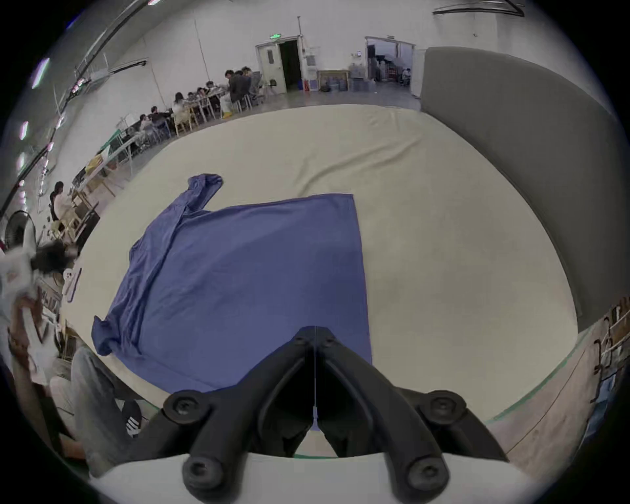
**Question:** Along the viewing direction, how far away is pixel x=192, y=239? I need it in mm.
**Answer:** 346 millimetres.

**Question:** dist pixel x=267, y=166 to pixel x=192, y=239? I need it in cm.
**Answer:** 28.9 centimetres.

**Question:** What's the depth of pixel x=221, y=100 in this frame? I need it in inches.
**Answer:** 122.6 inches.

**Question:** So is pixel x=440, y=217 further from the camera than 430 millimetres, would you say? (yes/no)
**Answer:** No.

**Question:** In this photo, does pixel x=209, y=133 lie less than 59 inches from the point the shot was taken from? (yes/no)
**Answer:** Yes.

